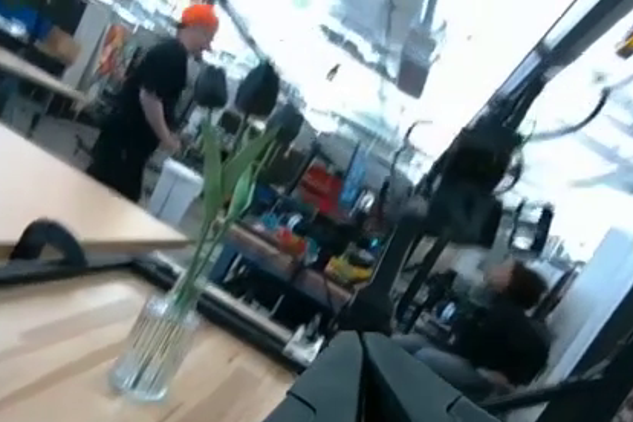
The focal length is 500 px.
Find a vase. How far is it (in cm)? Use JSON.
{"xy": [161, 335], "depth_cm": 46.3}
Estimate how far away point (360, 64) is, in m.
5.079
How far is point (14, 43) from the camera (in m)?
3.668
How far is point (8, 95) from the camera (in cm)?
318.4
